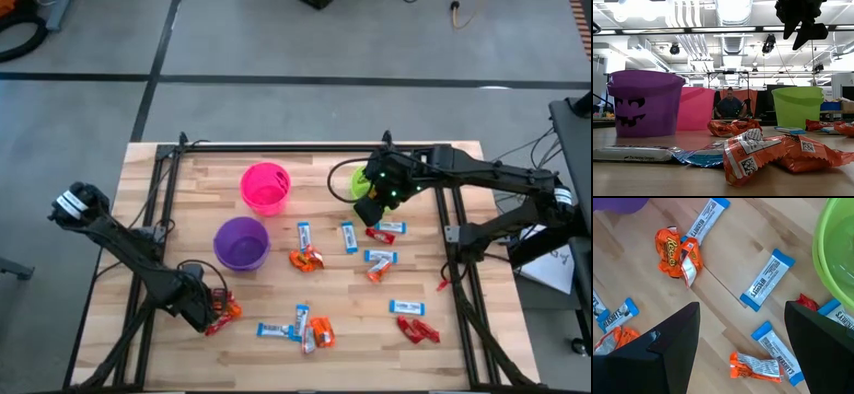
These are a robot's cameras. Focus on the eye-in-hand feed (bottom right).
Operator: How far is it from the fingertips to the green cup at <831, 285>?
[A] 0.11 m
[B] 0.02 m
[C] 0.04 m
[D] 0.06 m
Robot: A
